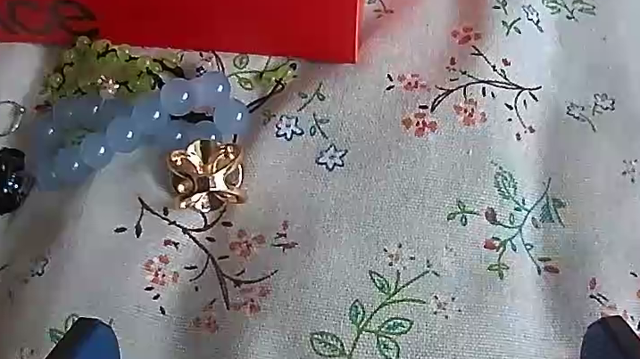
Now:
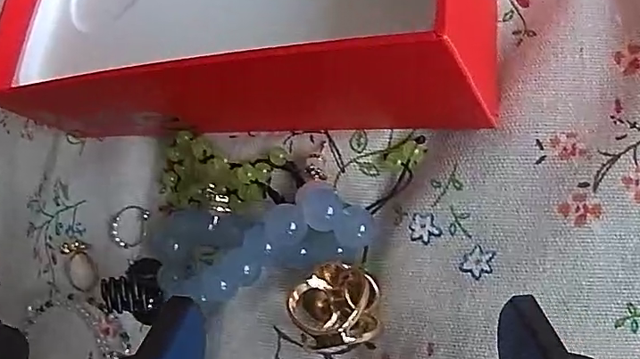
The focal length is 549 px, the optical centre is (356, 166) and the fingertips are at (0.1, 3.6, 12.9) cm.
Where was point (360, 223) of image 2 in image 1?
[238, 110]
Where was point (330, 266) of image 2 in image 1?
[205, 144]
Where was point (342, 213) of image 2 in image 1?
[226, 96]
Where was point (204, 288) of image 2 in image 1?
[80, 153]
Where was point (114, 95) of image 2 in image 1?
out of view
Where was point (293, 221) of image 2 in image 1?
[185, 92]
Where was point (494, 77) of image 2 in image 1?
[360, 27]
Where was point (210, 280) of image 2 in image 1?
[88, 146]
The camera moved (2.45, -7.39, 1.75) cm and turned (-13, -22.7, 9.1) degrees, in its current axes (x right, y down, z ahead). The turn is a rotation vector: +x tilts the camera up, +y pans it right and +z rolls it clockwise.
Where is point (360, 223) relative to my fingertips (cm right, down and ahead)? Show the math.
In image 1: (238, 110)
Lens distortion: small
With the camera's turn undone = (238, 110) rotated by (13, 22.7, -9.1) degrees = (440, -18)
Shift in y = -18 − 223 = -241 px
Pixels from centre = -18 − 166 = -184 px
Depth = (focal length × move down − pixels from centre × move ahead) / shift = (549 × (-7.39) − (-184) × 1.75) / (-241) = (-4057.11 − (-322)) / (-241) = -3735.11 / (-241) = 15.5 cm
Right of the camera = (x − centre x) × depth / focal length = (360 − 356) × 15.5 / 549 = 0.1 cm
Down from the camera = (y − centre y) × depth / focal length = (223 − 166) × 15.5 / 549 = 1.6 cm
From the fingertips = (right, down, depth) − fingertips = (0.1, 1.6, 15.5) − (0.1, 3.6, 12.9) = (0.0, -2.0, 2.6) cm
Between the fingers? no
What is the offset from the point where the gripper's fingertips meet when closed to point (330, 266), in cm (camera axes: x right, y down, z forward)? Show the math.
In image 1: (205, 144)
Lens distortion: small
With the camera's turn undone = (205, 144) rotated by (13, 22.7, -9.1) degrees = (414, 25)
Shift in y = 25 − 266 = -241 px
Pixels from centre = 25 − 166 = -141 px
Depth = (focal length × move down − pixels from centre × move ahead) / shift = (549 × (-7.39) − (-141) × 1.75) / (-241) = (-4057.11 − (-246.75)) / (-241) = -3810.36 / (-241) = 15.8 cm
Right of the camera = (x − centre x) × depth / focal length = (330 − 356) × 15.8 / 549 = -0.7 cm
Down from the camera = (y − centre y) × depth / focal length = (266 − 166) × 15.8 / 549 = 2.9 cm
From the fingertips = (right, down, depth) − fingertips = (-0.7, 2.9, 15.8) − (0.1, 3.6, 12.9) = (-0.8, -0.7, 2.9) cm
Between the fingers? no
